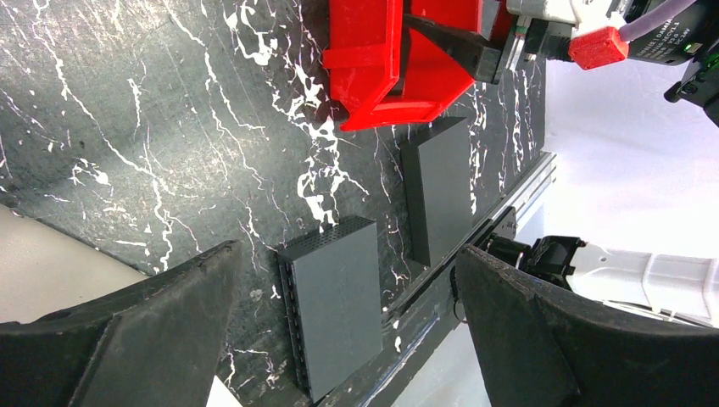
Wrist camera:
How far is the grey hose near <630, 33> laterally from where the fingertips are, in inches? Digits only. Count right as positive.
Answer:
+5.0
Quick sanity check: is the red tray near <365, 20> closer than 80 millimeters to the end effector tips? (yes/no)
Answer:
No.
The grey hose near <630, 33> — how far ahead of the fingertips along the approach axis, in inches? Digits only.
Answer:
3.2
